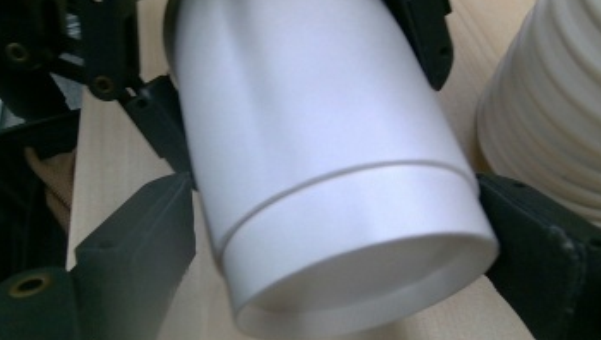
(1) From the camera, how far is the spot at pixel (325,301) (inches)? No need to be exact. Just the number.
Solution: 3
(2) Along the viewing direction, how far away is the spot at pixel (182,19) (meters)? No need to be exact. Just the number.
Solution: 0.10
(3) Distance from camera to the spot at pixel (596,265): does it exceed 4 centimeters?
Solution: yes
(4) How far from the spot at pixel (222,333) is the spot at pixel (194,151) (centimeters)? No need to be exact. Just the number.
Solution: 10
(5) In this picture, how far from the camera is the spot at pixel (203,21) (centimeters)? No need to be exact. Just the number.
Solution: 10
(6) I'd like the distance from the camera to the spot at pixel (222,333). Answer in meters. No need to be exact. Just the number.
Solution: 0.15
